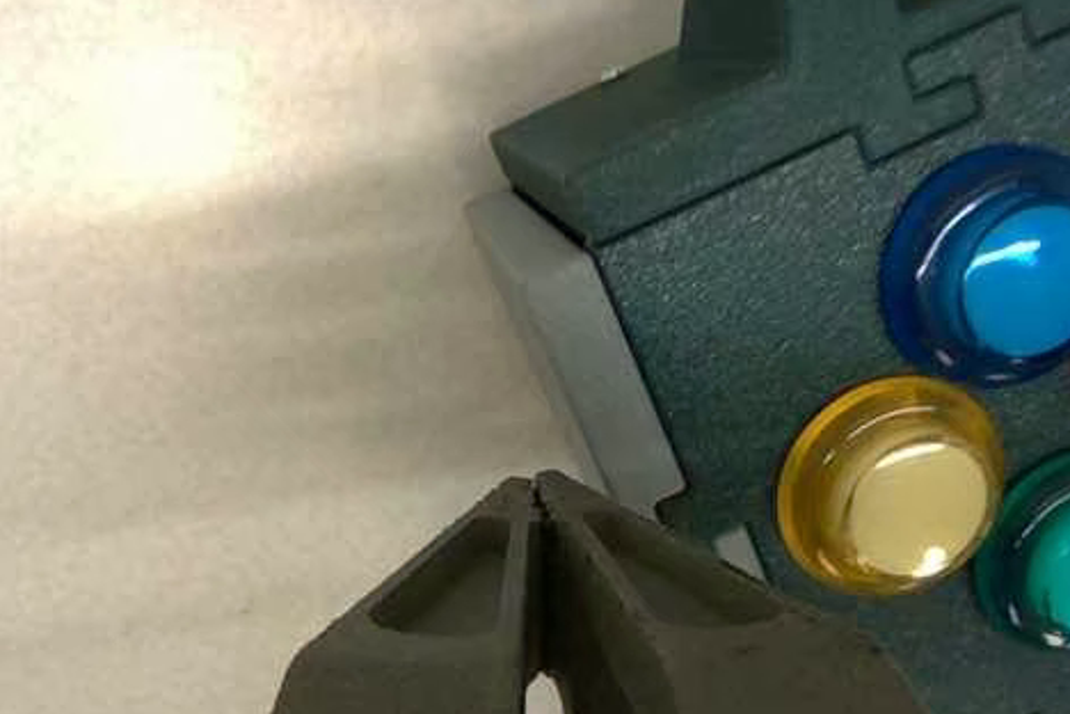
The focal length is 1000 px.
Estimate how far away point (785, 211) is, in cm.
12.9
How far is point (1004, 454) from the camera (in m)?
0.14
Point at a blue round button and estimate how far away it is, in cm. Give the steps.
Pixel: (1002, 248)
Opposite edges: (967, 381), (1030, 147)
Span in the image = √((1030 - 967)² + (381 - 147)²) = 242 px
Actual span ≈ 3.2 cm
Distance from the camera = focal length · actual span / span in the image = 1000 · 3.2 / 242 = 13.2 cm
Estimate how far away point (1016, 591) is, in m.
0.14
